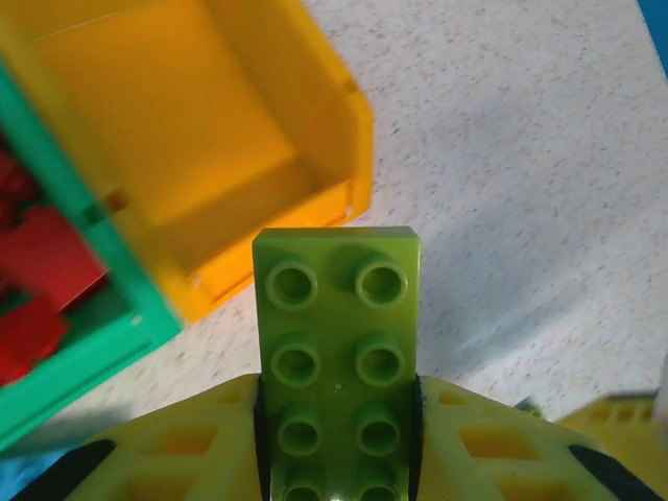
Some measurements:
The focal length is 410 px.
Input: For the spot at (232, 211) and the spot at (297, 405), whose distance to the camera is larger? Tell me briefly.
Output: The spot at (232, 211), I'd say.
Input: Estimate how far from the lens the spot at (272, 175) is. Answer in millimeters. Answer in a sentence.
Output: I'd estimate 248 mm.
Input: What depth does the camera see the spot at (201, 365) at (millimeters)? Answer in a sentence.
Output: It's roughly 226 mm from the lens.
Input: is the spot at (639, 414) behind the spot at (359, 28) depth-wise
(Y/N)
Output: N.
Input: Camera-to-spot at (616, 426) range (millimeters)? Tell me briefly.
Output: Roughly 195 mm.
